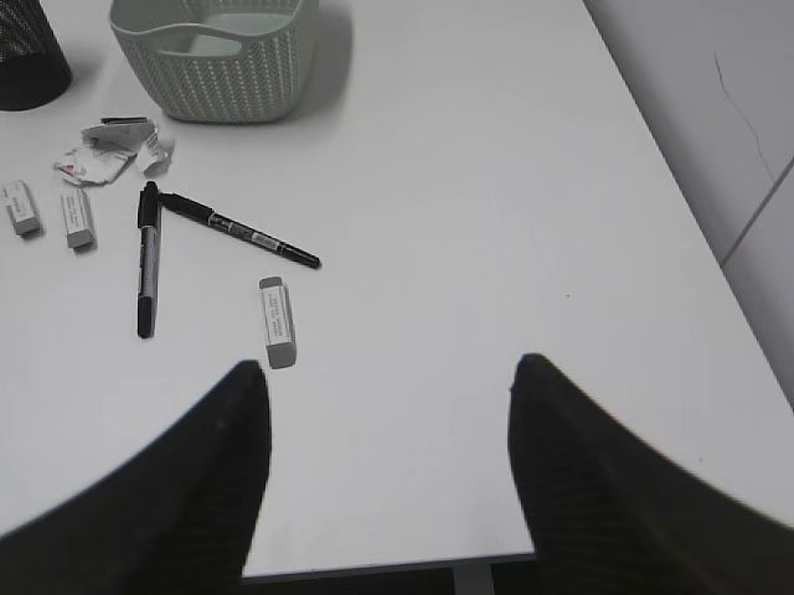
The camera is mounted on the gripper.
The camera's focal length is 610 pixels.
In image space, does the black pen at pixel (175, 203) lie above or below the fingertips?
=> above
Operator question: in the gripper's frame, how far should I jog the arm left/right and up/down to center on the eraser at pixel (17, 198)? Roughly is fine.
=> 27 cm to the left; 6 cm down
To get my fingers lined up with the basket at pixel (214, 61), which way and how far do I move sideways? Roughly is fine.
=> 13 cm to the left
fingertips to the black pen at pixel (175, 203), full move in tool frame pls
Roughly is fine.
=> 16 cm to the left; 7 cm down; 35 cm forward
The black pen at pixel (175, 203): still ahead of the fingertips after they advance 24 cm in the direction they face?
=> yes
